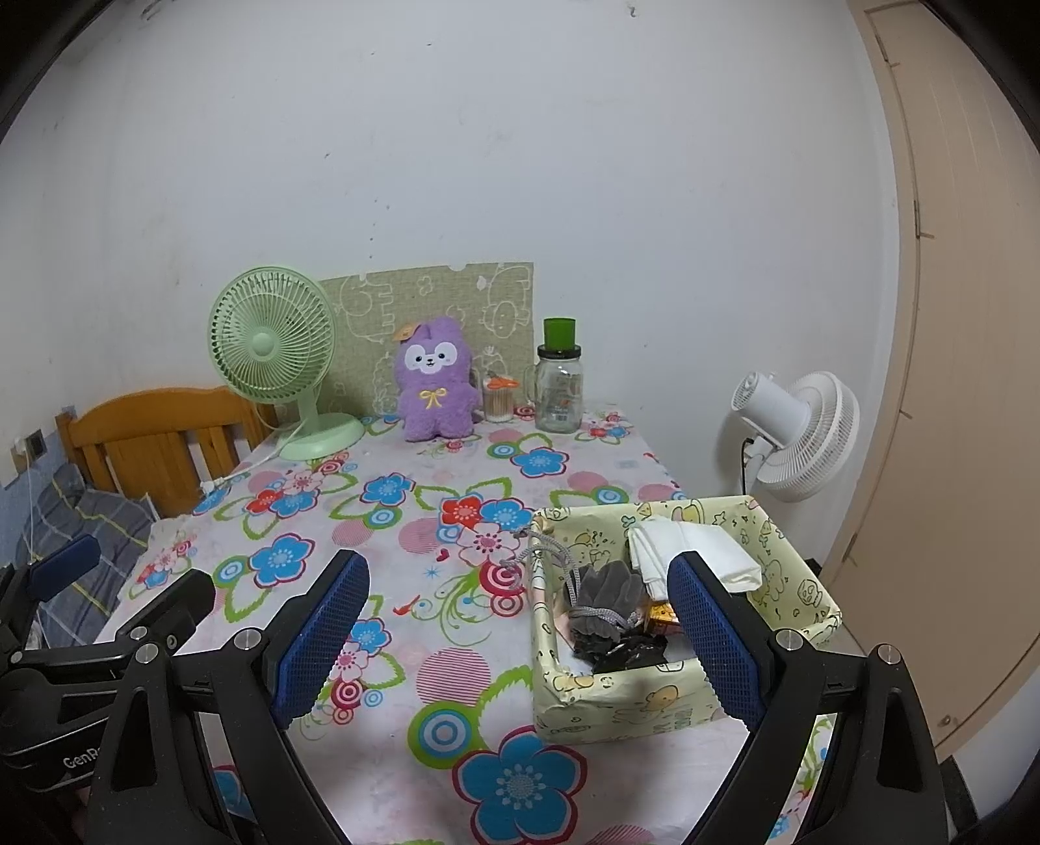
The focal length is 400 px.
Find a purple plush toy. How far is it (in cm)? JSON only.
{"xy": [439, 400], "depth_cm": 64.1}
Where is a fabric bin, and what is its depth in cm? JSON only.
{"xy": [655, 699], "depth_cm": 16.8}
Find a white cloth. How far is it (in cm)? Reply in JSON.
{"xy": [658, 541], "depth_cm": 25.8}
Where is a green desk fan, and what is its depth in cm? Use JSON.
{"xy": [272, 333], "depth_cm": 47.9}
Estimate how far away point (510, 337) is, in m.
0.743
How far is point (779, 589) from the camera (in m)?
0.238
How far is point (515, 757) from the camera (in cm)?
20.7
